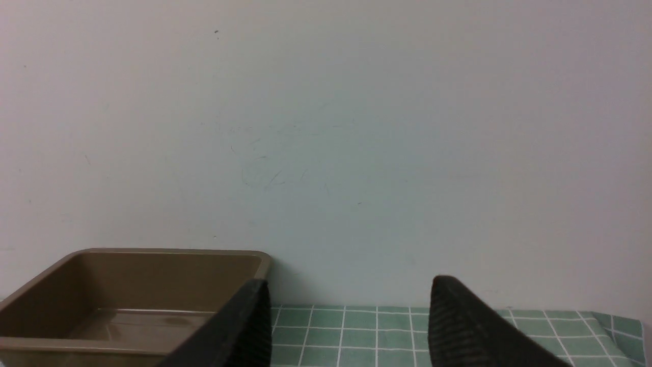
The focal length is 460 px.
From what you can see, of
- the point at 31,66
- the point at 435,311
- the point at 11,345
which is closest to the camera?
the point at 435,311

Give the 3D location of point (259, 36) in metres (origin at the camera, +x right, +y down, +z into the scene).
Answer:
(-0.092, -0.187, 0.557)

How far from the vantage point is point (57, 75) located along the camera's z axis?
59.7 centimetres

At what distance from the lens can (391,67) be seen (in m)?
0.562

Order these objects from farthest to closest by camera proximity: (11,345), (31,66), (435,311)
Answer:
(31,66) > (11,345) > (435,311)

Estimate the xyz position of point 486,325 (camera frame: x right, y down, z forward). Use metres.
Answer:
(0.029, 0.026, 0.088)

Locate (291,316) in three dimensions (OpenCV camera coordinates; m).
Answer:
(-0.068, 0.190, 0.708)

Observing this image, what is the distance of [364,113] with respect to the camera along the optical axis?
587mm

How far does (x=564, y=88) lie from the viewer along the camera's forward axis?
1.833 feet

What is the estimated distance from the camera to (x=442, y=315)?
0.104 metres

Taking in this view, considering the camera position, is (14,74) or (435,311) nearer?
(435,311)

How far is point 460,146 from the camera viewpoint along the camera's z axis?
1.953 feet

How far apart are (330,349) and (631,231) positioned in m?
0.436

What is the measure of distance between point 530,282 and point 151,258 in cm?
55.3

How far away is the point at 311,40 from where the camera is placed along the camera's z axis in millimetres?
555

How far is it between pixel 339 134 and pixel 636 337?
50.2 centimetres

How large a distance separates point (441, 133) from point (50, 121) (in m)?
0.520

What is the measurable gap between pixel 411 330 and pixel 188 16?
1.660 ft

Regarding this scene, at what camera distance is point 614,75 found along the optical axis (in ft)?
1.803

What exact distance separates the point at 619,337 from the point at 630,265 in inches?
3.96

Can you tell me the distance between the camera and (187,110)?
0.603m

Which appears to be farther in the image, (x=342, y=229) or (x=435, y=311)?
(x=342, y=229)
